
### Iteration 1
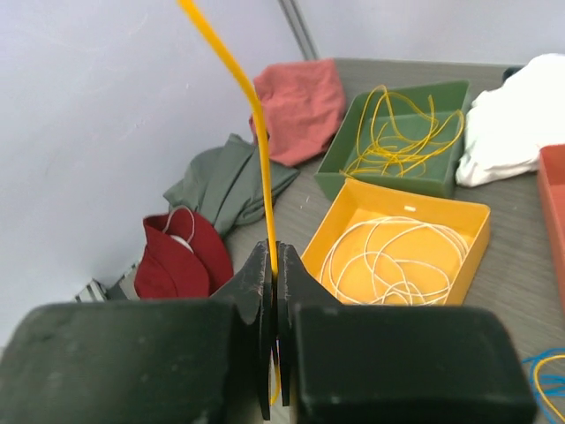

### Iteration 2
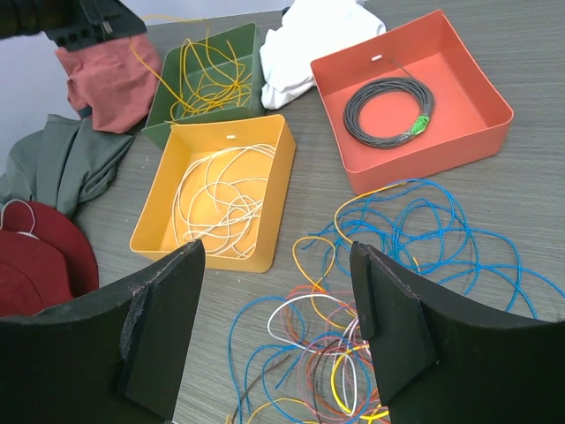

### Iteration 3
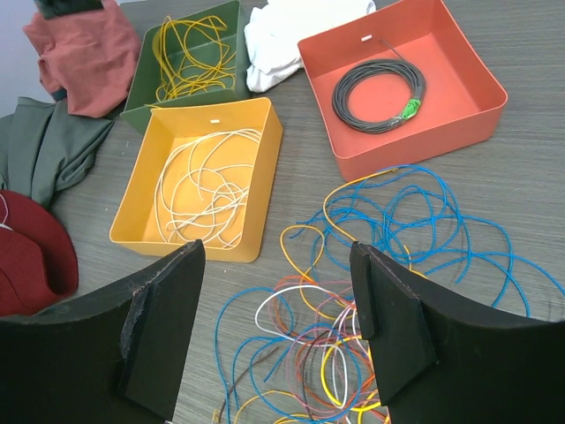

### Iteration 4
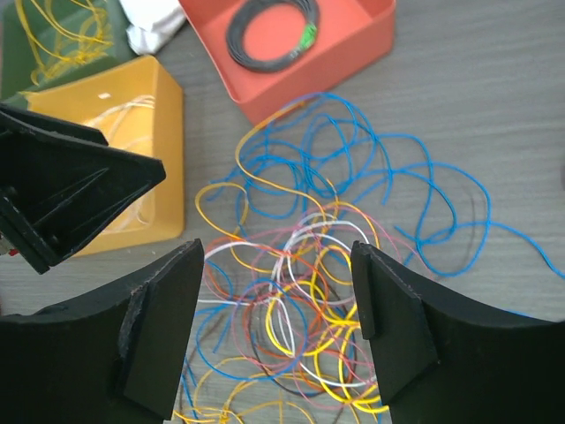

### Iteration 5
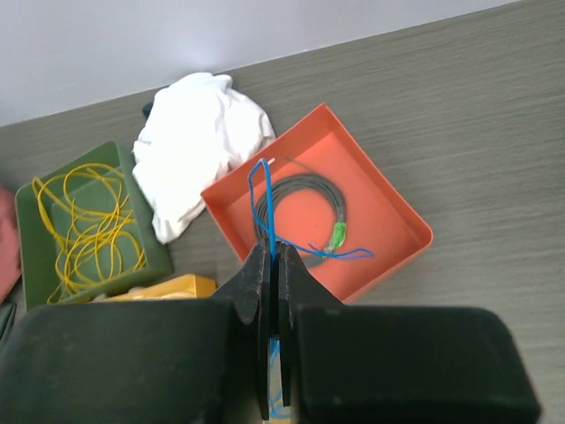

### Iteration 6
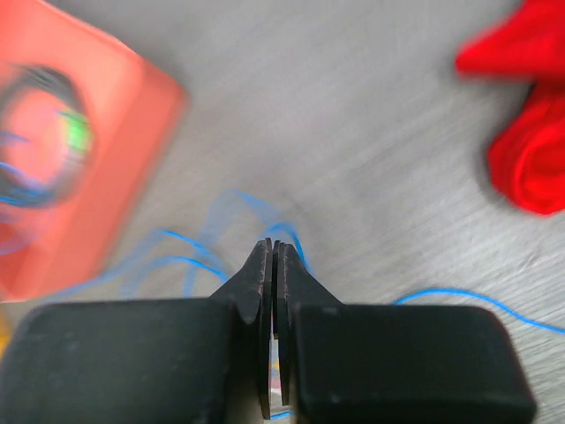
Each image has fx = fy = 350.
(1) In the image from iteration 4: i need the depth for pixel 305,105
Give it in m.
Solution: 0.384
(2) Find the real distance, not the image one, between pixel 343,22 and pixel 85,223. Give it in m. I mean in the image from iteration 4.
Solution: 0.358
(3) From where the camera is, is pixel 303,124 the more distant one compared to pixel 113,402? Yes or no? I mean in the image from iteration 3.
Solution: yes
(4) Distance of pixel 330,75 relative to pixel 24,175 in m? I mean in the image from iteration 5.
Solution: 0.533
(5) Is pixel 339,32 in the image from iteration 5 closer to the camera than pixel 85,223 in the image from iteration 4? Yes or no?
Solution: no
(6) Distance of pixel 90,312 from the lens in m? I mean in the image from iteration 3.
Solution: 0.072
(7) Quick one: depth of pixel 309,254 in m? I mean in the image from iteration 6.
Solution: 0.236
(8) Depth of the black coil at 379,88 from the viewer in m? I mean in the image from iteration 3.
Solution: 0.463
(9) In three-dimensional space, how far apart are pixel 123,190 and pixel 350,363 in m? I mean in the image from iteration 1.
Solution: 0.742
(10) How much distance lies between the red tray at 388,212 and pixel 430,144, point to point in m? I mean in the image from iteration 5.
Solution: 0.100
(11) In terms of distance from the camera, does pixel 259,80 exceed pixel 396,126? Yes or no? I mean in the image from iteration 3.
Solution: yes
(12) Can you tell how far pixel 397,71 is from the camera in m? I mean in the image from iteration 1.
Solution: 0.685
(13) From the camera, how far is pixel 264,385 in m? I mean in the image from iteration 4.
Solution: 0.317
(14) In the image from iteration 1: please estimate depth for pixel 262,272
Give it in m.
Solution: 0.106
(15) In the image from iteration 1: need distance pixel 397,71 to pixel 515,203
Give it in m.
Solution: 0.385
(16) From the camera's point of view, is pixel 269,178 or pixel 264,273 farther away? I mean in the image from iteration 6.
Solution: pixel 269,178
